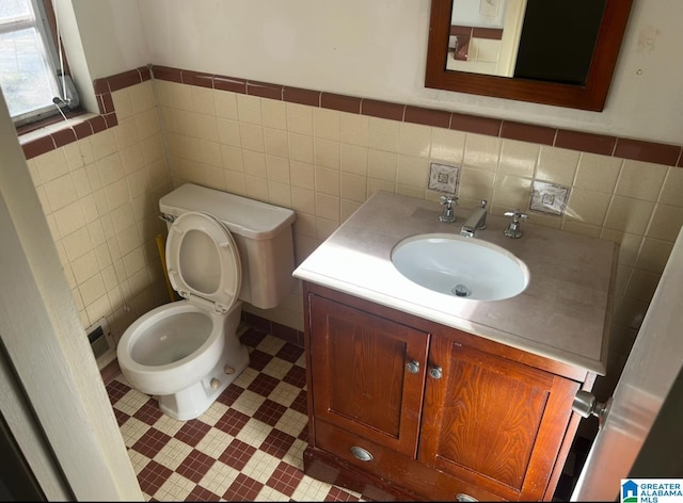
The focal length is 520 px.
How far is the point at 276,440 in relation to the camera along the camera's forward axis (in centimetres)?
197

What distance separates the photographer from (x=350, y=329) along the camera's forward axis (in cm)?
149

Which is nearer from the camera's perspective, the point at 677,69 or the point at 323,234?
the point at 677,69

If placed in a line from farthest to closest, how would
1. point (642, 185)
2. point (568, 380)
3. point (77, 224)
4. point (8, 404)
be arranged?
point (77, 224) > point (642, 185) > point (568, 380) > point (8, 404)

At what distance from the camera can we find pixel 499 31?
1444 mm

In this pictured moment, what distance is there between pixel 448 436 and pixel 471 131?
36.3 inches

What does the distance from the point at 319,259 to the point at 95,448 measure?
3.47 feet

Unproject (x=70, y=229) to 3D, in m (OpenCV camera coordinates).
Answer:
(-1.00, -0.08, 1.91)

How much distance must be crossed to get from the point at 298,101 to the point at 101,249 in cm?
98

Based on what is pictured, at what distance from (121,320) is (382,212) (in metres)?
1.29

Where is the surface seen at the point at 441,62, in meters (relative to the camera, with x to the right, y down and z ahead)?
(0.30, -0.57, 1.55)

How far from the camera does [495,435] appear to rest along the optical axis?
4.62ft

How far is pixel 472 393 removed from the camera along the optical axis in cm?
138

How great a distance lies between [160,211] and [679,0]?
193cm

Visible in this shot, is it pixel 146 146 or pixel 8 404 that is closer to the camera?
pixel 8 404

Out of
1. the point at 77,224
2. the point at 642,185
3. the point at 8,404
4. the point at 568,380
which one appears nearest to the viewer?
the point at 8,404

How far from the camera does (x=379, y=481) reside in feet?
4.85

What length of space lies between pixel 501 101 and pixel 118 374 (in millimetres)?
1898

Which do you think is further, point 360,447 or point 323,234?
point 323,234

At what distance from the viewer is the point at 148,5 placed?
1.95 metres

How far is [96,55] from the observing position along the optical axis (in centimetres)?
185

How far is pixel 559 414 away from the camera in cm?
128

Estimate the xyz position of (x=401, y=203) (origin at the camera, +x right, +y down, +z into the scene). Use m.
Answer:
(0.21, -0.17, 1.78)
